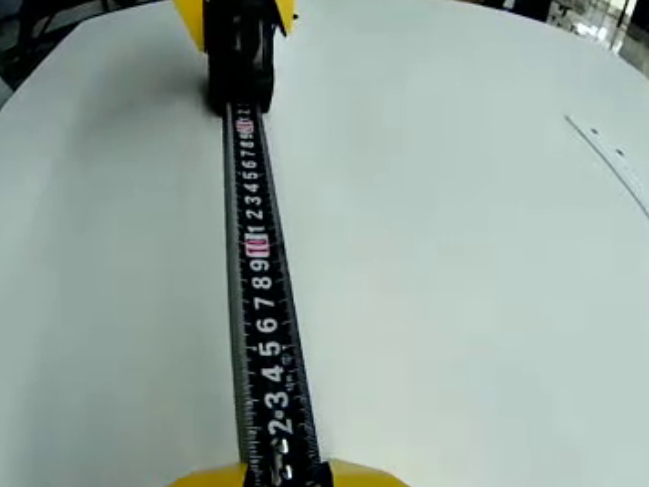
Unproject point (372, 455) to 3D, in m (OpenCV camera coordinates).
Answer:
(0.020, 0.078, 0.128)

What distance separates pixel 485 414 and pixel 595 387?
0.231 feet

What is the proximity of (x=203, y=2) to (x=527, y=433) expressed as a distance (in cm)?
30.9

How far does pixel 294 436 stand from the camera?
0.371 feet

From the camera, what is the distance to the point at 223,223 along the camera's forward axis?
0.20 meters

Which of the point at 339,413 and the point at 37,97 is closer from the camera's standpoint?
the point at 339,413

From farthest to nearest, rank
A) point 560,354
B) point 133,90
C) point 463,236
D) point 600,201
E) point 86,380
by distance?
point 133,90 > point 600,201 > point 463,236 > point 560,354 > point 86,380

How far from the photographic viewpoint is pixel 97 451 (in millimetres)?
115

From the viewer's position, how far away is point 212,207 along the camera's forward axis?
0.20 m

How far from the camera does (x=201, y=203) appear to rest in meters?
0.20

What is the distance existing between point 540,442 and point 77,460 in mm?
193

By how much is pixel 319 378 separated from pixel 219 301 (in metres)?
0.06

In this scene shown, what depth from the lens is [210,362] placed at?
14.6cm

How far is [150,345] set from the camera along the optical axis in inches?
5.81

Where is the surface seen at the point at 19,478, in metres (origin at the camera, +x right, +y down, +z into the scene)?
(-0.123, 0.094, 0.099)

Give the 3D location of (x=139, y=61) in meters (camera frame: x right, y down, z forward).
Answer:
(-0.183, -0.194, 0.336)

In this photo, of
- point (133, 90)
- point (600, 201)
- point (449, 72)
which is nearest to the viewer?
point (600, 201)

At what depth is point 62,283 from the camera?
16.3 cm

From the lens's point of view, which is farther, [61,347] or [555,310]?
[555,310]

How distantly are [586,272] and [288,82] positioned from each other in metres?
0.26

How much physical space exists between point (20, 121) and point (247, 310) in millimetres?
314

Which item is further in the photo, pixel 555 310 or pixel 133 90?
pixel 133 90

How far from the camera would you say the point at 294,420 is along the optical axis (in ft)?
0.39
